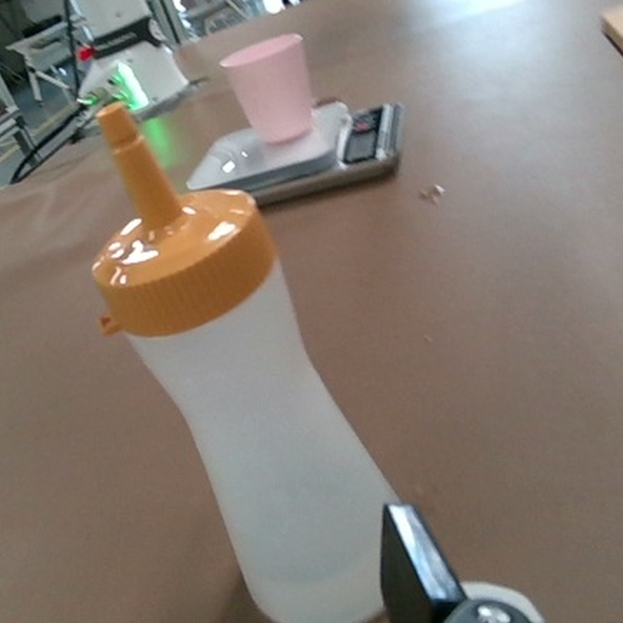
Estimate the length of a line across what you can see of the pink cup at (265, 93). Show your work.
Physical span: about 6.5 cm
Endpoints: (240, 102), (308, 80)
Span in the image = sqrt((308 - 240)^2 + (102 - 80)^2) = 71 px
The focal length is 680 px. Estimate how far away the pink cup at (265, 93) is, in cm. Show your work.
Distance = focal length * physical span / span in the image = 680 * 6.5 / 71 = 62.3 cm
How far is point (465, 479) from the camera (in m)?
0.280
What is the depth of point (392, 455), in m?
0.305
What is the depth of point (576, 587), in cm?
22.5
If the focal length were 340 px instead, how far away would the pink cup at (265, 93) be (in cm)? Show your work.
Distance = focal length * physical span / span in the image = 340 * 6.5 / 71 = 31.1 cm
